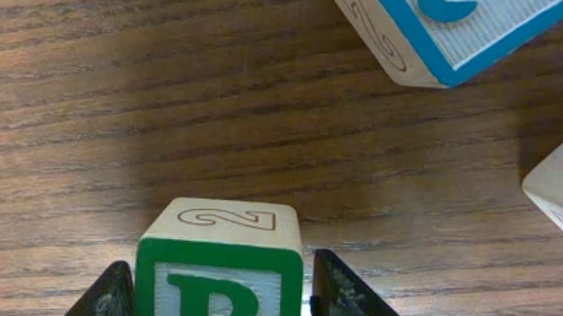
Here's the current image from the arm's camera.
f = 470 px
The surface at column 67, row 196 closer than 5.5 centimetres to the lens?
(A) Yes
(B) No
B
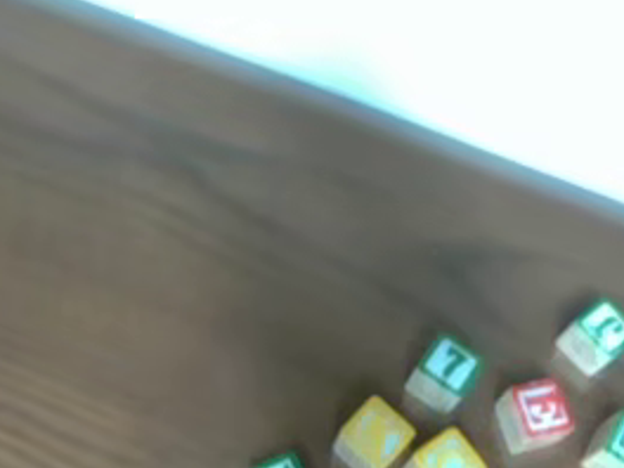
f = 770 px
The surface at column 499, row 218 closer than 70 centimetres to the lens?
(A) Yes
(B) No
A
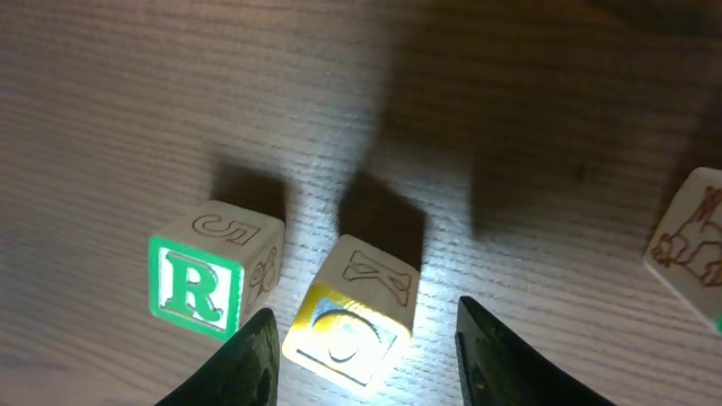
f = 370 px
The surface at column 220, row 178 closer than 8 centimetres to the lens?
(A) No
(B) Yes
A
